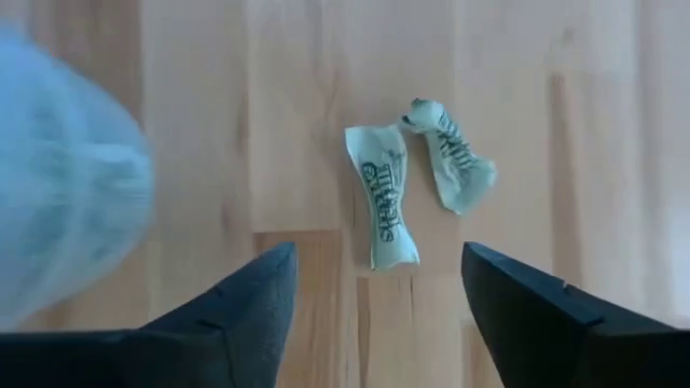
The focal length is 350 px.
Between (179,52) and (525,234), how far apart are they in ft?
0.566

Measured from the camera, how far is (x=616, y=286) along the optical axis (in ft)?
0.533

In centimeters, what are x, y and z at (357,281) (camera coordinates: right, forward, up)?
(0.3, 15.3, -3.8)

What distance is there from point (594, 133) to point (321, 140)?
0.127 metres

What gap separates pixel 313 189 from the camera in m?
0.152

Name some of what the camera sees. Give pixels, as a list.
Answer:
- clear cup (65, 184)

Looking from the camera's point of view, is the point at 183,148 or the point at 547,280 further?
the point at 183,148

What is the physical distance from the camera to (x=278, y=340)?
0.088 meters

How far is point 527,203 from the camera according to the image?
0.524 ft

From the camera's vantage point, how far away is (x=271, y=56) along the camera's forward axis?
15.1 centimetres

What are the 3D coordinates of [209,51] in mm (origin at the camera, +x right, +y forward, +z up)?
(-61, 149, 62)

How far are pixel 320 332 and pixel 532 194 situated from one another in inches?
4.48

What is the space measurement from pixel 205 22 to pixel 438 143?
11.3 cm

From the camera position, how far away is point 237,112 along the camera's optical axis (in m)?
0.150

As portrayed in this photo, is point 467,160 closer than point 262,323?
No

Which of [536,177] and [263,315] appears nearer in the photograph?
[263,315]

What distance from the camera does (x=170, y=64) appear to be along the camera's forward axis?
0.147 meters

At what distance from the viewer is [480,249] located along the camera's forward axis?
0.101 m
